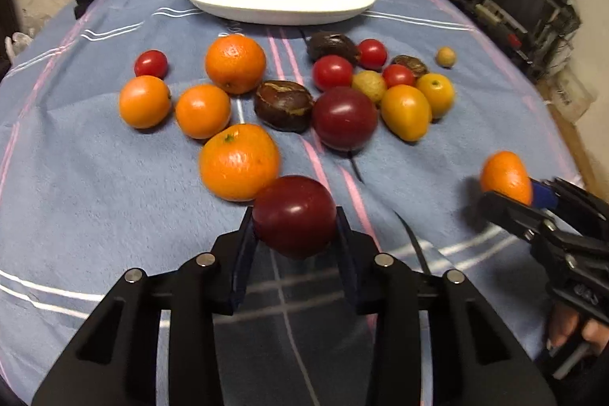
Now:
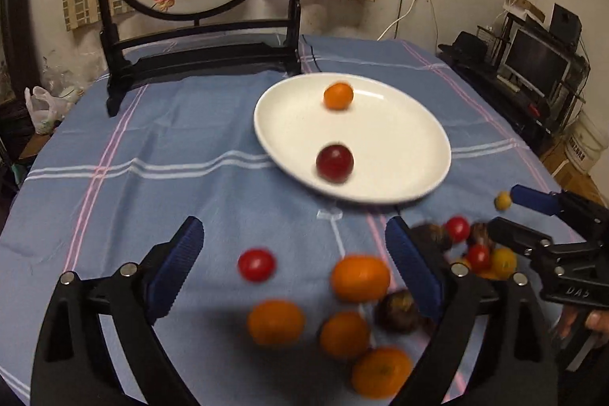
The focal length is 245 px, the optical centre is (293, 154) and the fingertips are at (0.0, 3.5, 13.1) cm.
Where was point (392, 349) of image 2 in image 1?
[251, 124]
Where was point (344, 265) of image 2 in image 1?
[215, 46]
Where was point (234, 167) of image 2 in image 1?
[160, 16]
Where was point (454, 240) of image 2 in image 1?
[366, 56]
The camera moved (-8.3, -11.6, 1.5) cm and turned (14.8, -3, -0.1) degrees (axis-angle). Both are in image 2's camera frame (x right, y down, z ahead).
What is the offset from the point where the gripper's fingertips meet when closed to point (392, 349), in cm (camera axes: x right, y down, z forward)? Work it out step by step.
Match in image 1: (251, 124)
Lens distortion: too large to triangulate
Depth by eye ~ 11.9 cm
Right of the camera ~ 6.9 cm
Down from the camera ~ 13.6 cm
From the fingertips = (right, down, depth) - fingertips = (6.9, 13.6, 11.9) - (0.0, 3.5, 13.1) = (6.9, 10.1, -1.2) cm
Would the fingertips close on that exact spot? no
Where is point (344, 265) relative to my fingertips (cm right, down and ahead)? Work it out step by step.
Match in image 1: (215, 46)
Lens distortion: too large to triangulate
Depth by eye ~ 16.0 cm
Right of the camera ~ 3.6 cm
Down from the camera ~ 8.0 cm
From the fingertips = (right, down, depth) - fingertips = (3.6, 8.0, 16.0) - (0.0, 3.5, 13.1) = (3.6, 4.5, 2.9) cm
Would the fingertips close on that exact spot? no
